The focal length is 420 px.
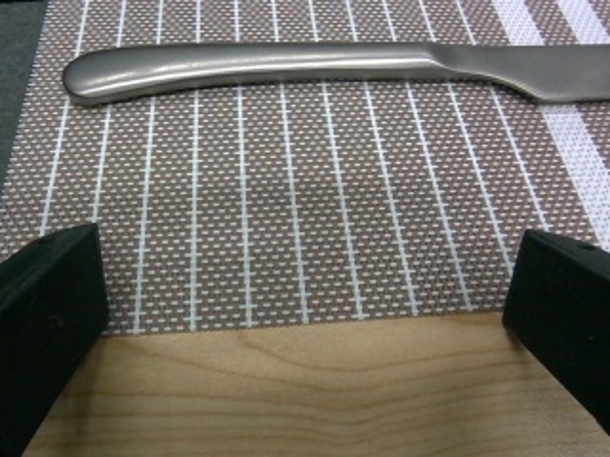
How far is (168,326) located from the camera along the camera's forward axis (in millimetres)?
93

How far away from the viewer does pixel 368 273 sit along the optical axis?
0.102m

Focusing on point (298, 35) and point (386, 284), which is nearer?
point (386, 284)

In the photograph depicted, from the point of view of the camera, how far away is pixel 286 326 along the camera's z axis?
0.312 ft

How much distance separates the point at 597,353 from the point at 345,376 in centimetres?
4.5

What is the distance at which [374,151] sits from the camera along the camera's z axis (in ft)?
0.386

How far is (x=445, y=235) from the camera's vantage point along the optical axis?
10.8 cm

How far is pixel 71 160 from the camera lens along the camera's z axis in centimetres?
10.9

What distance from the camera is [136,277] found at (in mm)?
97

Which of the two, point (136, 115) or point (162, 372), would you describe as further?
point (136, 115)

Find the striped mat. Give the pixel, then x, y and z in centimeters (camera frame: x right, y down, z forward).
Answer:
[292,219], at (-0.3, -0.2, 10.7)

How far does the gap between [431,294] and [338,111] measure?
0.058 metres

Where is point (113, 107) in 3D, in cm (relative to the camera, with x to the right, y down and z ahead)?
(-5.6, -3.6, 11.7)

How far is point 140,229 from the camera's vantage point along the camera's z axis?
4.01 inches

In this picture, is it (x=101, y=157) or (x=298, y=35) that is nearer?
(x=101, y=157)

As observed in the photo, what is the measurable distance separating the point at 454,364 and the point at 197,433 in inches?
2.28

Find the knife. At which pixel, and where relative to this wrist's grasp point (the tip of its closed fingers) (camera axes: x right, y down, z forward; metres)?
(359,67), offset (0.017, -0.055, 0.011)

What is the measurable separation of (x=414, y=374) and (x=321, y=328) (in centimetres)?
2.2

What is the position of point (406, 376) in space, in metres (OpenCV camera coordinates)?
(0.022, 0.032, 0.093)
